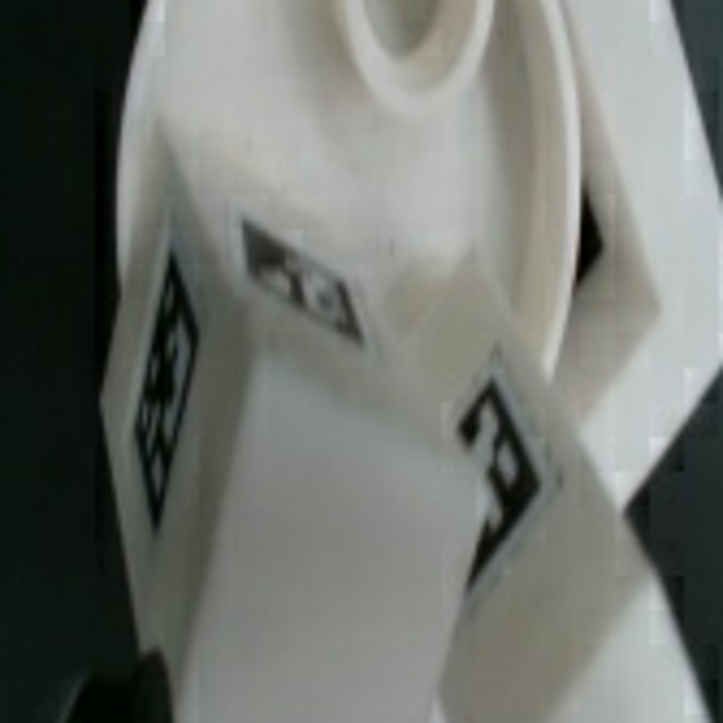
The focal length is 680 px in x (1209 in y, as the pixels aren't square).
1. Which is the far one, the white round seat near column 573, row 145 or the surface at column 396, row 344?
white round seat near column 573, row 145
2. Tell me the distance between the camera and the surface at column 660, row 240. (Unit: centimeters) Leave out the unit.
16.2
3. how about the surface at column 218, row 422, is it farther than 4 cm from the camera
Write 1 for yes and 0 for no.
1
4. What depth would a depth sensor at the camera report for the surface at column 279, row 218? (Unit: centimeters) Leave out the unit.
13.3
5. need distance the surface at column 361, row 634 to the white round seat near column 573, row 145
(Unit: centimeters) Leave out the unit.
8.9
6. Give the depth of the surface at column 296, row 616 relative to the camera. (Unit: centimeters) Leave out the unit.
9.2
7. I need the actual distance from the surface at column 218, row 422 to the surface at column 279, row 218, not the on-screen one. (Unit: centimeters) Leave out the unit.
4.6
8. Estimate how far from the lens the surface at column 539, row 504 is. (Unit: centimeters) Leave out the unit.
11.9
